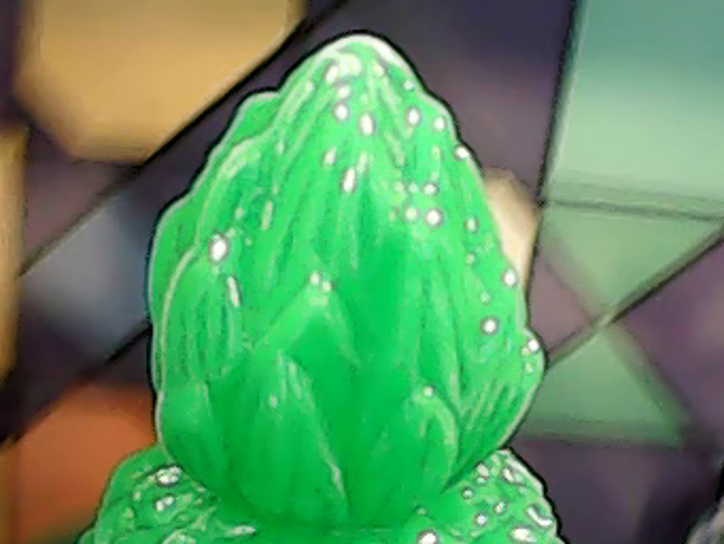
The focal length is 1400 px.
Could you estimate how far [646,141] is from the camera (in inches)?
10.94

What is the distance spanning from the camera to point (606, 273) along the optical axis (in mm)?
286

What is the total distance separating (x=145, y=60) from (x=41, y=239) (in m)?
0.042

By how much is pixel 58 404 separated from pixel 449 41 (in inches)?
4.34

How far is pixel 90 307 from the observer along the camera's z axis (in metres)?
0.284

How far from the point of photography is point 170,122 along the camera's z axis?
0.272 metres

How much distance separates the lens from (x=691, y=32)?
27.2 cm

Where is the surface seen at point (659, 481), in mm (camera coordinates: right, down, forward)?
(65, 46, 302)

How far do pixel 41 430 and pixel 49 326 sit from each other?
24 millimetres

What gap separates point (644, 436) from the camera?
29.9 cm

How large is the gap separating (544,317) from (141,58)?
0.097 metres

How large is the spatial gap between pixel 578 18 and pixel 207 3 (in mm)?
71

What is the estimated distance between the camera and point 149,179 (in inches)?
10.87

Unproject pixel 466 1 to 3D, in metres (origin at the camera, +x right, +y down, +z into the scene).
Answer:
(0.020, -0.052, 0.268)

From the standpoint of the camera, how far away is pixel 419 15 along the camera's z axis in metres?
0.268

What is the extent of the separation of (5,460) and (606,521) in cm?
13.2

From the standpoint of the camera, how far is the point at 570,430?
29.7cm

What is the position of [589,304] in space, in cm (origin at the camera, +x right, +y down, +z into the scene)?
(4.7, 0.7, 28.8)
